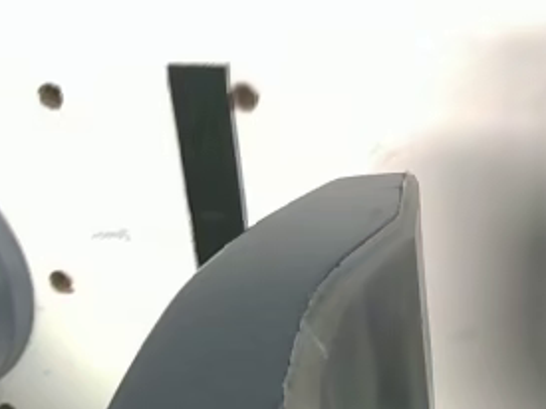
Calculate the distance from point (364, 8) to point (535, 259). I need it in mm. Roughly is fine. Format: JSON
Answer: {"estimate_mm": 88}
Point (149, 366) or point (535, 259), which one's closer? Format: JSON
Answer: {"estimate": "point (149, 366)"}
Quick one: depth of point (384, 14), in mm? Roughly is fine. Format: JSON
Answer: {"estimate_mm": 215}
What's the range from the camera to point (475, 30), in mm? Roughly is fine. Format: JSON
Answer: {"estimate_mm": 208}
